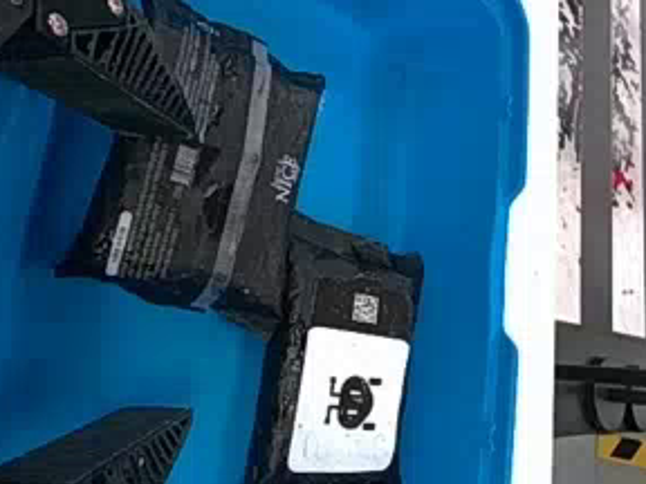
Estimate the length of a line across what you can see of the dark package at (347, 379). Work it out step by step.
Real size: about 7.4 cm
Edge pixels: (264, 364), (405, 390)
Apparent size = sqrt((405 - 264)^2 + (390 - 364)^2) = 143 px
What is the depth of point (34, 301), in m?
0.174
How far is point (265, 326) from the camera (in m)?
0.221
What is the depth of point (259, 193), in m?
0.190
